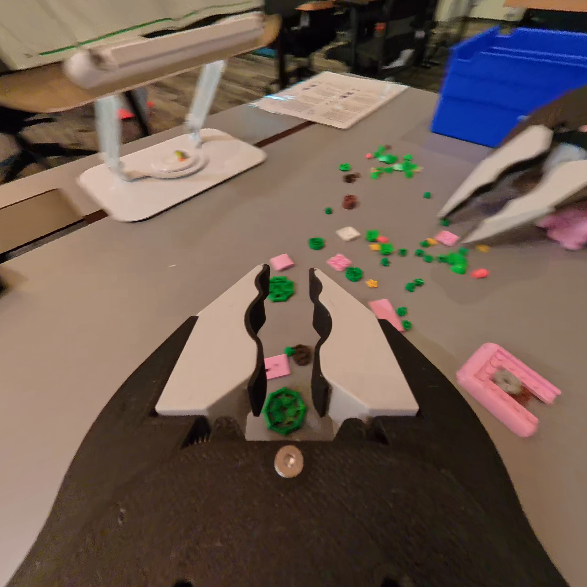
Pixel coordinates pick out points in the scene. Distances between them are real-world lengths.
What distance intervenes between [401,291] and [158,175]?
13.39 inches

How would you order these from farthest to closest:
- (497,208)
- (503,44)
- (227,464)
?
(503,44), (497,208), (227,464)

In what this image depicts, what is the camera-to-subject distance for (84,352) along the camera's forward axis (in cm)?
19.4

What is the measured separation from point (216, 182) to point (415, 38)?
247.4 centimetres

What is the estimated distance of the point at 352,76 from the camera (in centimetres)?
61.8

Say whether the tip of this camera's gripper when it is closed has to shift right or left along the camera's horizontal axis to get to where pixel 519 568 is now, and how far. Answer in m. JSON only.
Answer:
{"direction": "right", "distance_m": 0.035}

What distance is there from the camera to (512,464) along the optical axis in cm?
14.9

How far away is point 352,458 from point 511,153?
30.8cm

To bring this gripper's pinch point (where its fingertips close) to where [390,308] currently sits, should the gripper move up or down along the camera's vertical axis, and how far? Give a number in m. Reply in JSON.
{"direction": "down", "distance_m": 0.027}

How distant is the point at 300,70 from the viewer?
2.39 meters

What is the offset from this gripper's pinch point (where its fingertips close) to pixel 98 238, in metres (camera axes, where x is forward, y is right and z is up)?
(0.120, -0.216, 0.046)

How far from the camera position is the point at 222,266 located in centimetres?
24.7

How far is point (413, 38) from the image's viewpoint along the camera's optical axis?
1792 mm

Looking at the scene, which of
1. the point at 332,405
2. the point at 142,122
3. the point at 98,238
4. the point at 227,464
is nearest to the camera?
the point at 227,464

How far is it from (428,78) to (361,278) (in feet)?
12.84

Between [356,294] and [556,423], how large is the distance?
15.5 centimetres

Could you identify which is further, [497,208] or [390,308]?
[497,208]

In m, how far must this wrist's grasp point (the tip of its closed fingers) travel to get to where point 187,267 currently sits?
0.14

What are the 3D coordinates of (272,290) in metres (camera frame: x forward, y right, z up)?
(0.222, -0.019, 0.003)

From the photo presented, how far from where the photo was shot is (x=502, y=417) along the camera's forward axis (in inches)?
6.31

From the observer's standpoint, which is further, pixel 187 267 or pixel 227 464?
pixel 187 267

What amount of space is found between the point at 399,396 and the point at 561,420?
18.5 centimetres

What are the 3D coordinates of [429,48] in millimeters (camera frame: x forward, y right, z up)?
(3364, 1852, 3343)

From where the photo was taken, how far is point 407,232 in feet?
0.90

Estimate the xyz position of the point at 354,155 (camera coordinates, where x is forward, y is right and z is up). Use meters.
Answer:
(0.377, 0.094, 0.211)

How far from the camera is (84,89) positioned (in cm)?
18.3

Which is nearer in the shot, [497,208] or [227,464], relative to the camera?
[227,464]
